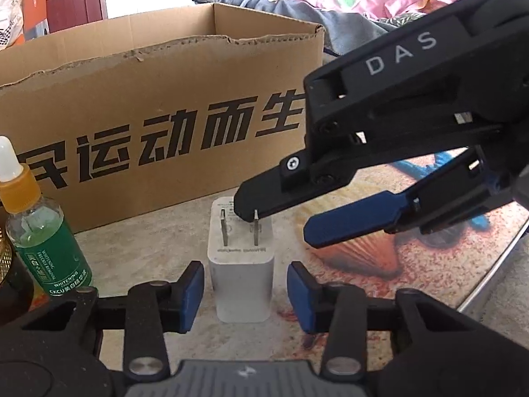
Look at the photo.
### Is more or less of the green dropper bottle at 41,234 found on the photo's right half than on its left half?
Less.

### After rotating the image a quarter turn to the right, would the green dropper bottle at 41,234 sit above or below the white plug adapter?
Above.

